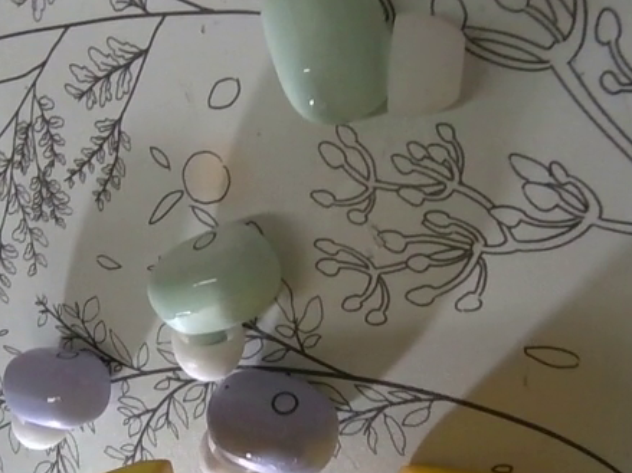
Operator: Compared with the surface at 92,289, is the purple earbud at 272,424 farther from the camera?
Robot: no
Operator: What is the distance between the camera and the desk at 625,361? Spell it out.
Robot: seventy-five millimetres
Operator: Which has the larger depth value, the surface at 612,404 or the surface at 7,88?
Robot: the surface at 7,88
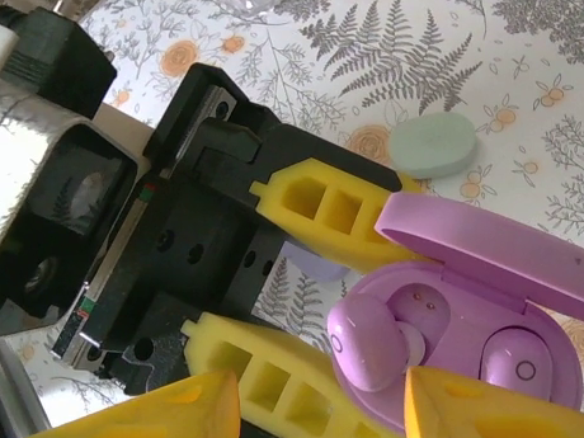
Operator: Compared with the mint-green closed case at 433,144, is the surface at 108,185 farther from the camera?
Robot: no
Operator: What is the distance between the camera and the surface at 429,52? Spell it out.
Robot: three hundred eighty millimetres
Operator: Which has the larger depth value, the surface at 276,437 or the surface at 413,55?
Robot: the surface at 413,55
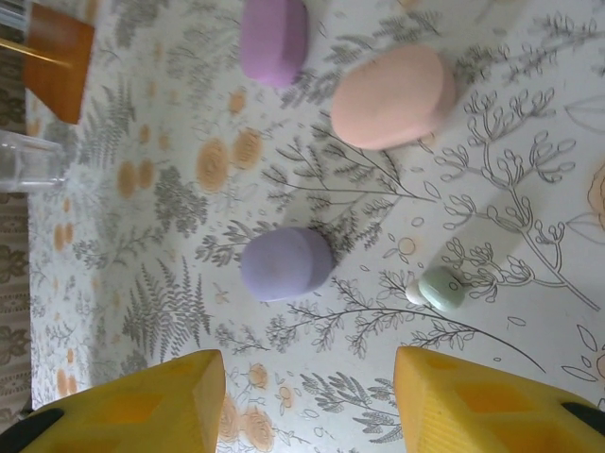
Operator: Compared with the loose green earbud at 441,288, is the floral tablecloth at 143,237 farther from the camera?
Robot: yes
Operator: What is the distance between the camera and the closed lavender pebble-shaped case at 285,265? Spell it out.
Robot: two hundred six millimetres
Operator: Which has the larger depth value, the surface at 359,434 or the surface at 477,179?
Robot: the surface at 359,434
